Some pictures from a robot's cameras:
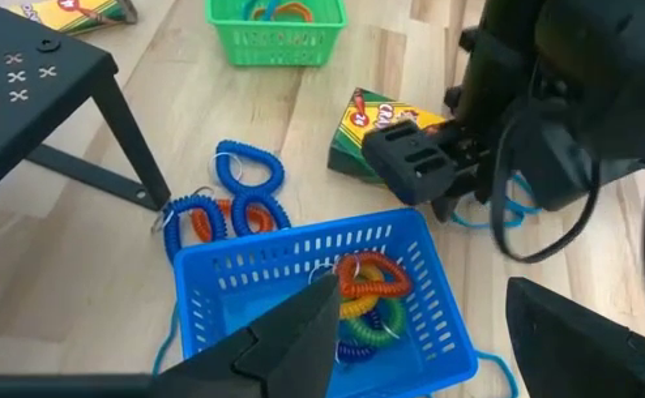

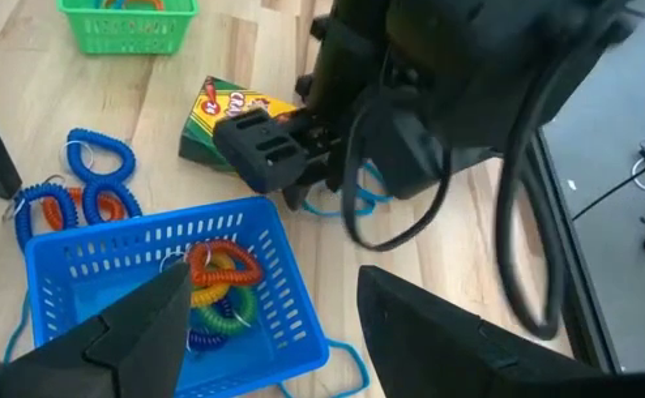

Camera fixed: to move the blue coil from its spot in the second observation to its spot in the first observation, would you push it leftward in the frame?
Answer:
no
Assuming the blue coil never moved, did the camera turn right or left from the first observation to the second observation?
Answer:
right
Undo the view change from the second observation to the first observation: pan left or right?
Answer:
right
